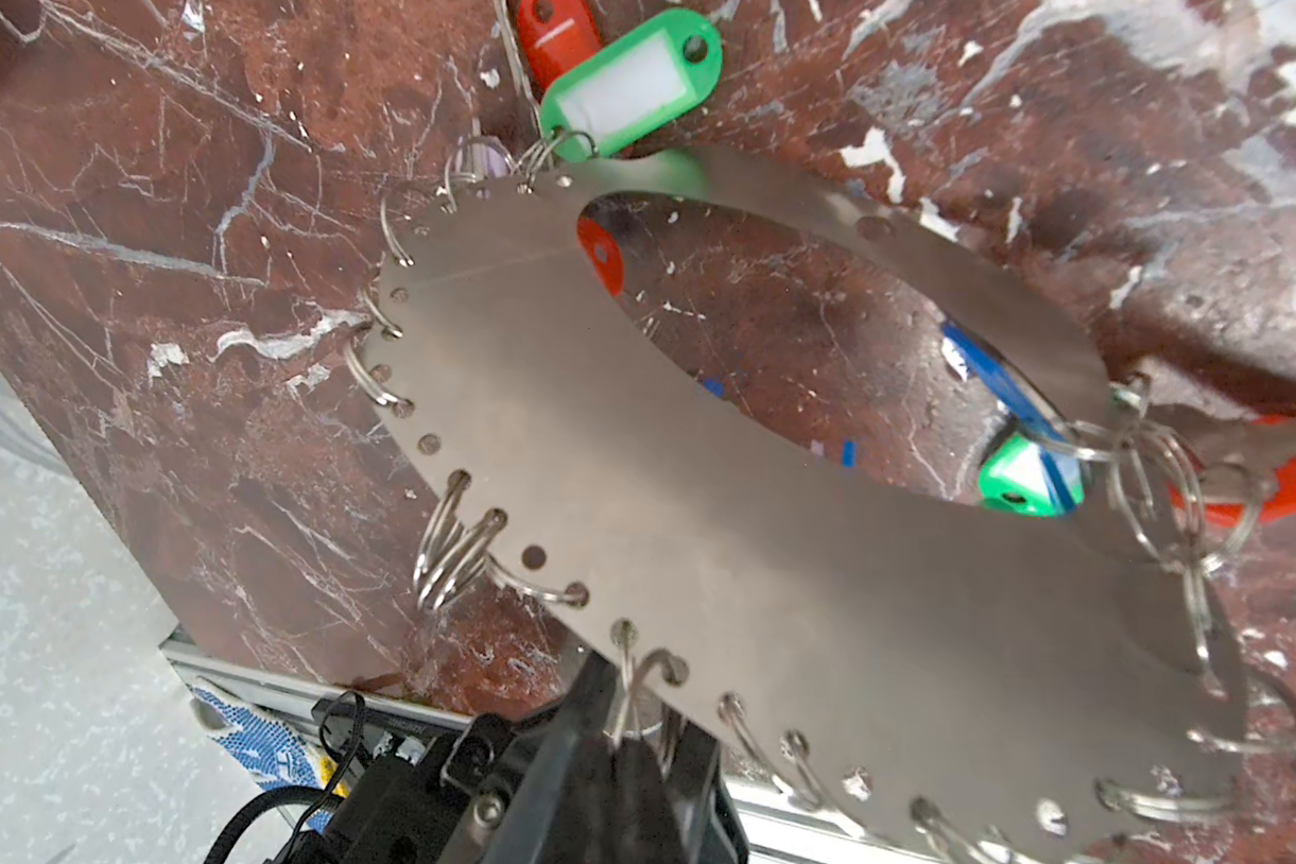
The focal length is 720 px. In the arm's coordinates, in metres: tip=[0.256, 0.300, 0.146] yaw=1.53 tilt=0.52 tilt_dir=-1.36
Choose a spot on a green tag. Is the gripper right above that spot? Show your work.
Green tag: at (631, 80)
Spot straight below the gripper: (656, 654)
Gap right in the picture ≈ -0.053 m
Gap up in the picture ≈ 0.053 m
Picture right, in the arm's axes = (cos(yaw), sin(yaw)) = (cos(1.53), sin(1.53)) = (0.041, 0.999)
Picture up, in the arm's axes = (-sin(yaw), cos(yaw)) = (-0.999, 0.041)
Move = gap right · picture right + gap up · picture up = -0.053 · (0.041, 0.999) + 0.053 · (-0.999, 0.041) = (-0.055, -0.051) m
New position = tip + move = (0.256, 0.300) + (-0.055, -0.051) = (0.201, 0.249) m
Distance to move = √((-0.055)² + (-0.051)²) = 0.075 m
Lined up (within 0.02 m)? 0.075 ≥ 0.02, so no
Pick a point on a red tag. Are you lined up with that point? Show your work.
Red tag: at (556, 24)
Spot straight below the gripper: (656, 654)
Gap right in the picture ≈ -0.081 m
Gap up in the picture ≈ 0.060 m
Picture right, in the arm's axes = (cos(yaw), sin(yaw)) = (cos(1.53), sin(1.53)) = (0.041, 0.999)
Picture up, in the arm's axes = (-sin(yaw), cos(yaw)) = (-0.999, 0.041)
Move = gap right · picture right + gap up · picture up = -0.081 · (0.041, 0.999) + 0.060 · (-0.999, 0.041) = (-0.063, -0.078) m
New position = tip + move = (0.256, 0.300) + (-0.063, -0.078) = (0.193, 0.222) m
Distance to move = √((-0.063)² + (-0.078)²) = 0.100 m
Lined up (within 0.02 m)? 0.100 ≥ 0.02, so no
